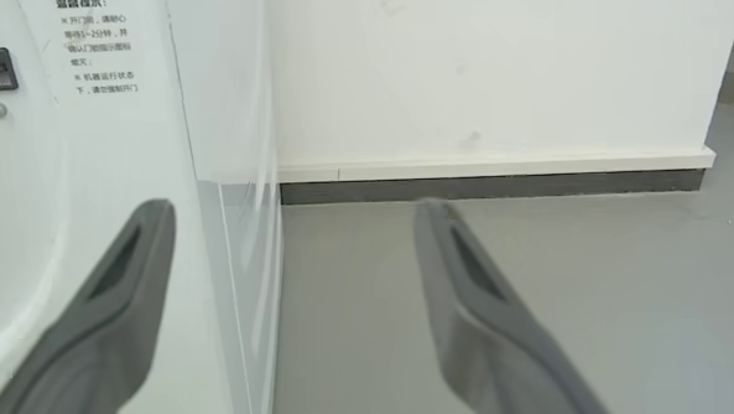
<question>Depth to point column 370, row 74, please.
(A) 160.7 cm
(B) 92.5 cm</question>
<answer>(B) 92.5 cm</answer>
<question>Looking at this photo, what's the depth of point column 41, row 259?
(A) 20.5 cm
(B) 34.6 cm</question>
<answer>(B) 34.6 cm</answer>
<question>Guess how far point column 484, row 315 is from the lens.
(A) 0.9 cm
(B) 8.9 cm
(C) 1.9 cm
(D) 4.1 cm</question>
<answer>(B) 8.9 cm</answer>
<question>please estimate depth for point column 310, row 201
(A) 56.5 cm
(B) 105.7 cm</question>
<answer>(B) 105.7 cm</answer>
<question>Of point column 118, row 118 and point column 685, row 286, which sits deeper in the scene?
(A) point column 118, row 118
(B) point column 685, row 286</question>
<answer>(B) point column 685, row 286</answer>
<question>Find the distance between point column 296, row 20 and the camera.
(A) 87.0 cm
(B) 311.1 cm
(C) 164.5 cm
(D) 46.0 cm</question>
<answer>(A) 87.0 cm</answer>
